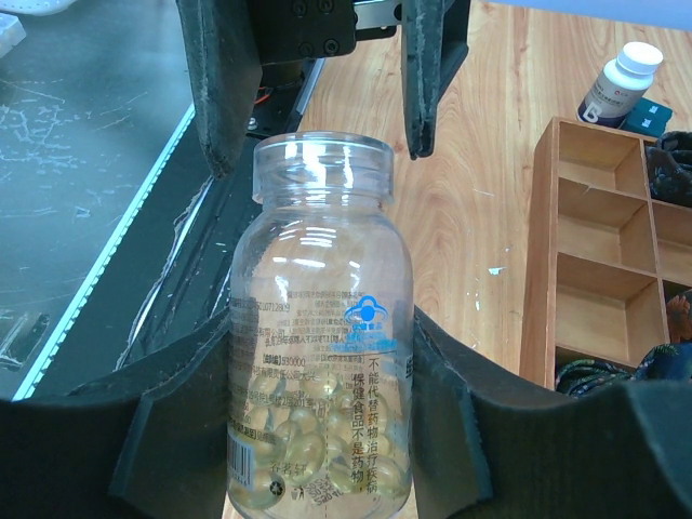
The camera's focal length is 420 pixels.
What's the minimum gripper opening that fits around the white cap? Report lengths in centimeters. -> around 3.7 centimeters
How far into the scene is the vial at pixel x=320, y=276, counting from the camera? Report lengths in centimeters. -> around 9.3 centimeters
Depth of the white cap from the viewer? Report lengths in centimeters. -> around 42.4 centimeters
